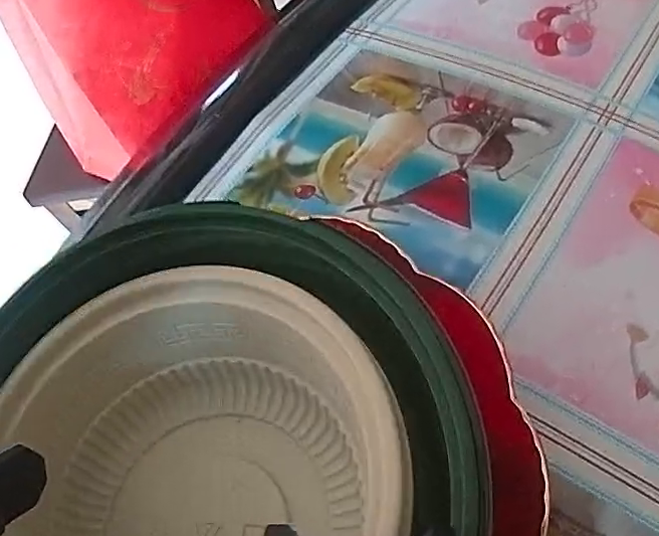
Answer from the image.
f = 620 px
1. Is distance camera to pixel column 313, row 275 smaller than 3.8 inches? Write 1 for yes and 0 for no.
0
2. Is distance camera to the red plate at column 497, row 407 smaller than 5 inches? Write 1 for yes and 0 for no.
0
3. Is distance camera to pixel column 369, row 2 smaller than 20 inches? Write 1 for yes and 0 for no.
1
